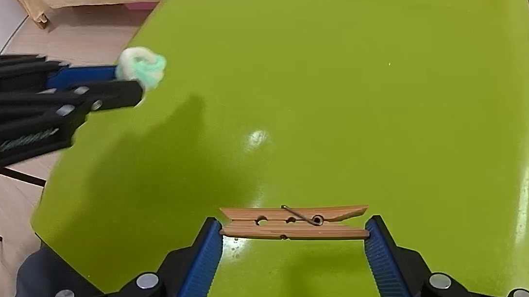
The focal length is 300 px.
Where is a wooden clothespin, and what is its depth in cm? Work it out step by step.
Location: (311, 223)
Edges: (294, 208), (294, 239)
Size in pixels = 239 − 208 = 31 px
Actual size ≈ 1.3 cm
Depth = focal length × actual size / size in pixels = 300 × 1.3 / 31 = 12.6 cm
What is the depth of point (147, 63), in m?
0.18
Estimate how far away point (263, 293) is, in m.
0.17
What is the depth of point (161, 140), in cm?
22.3
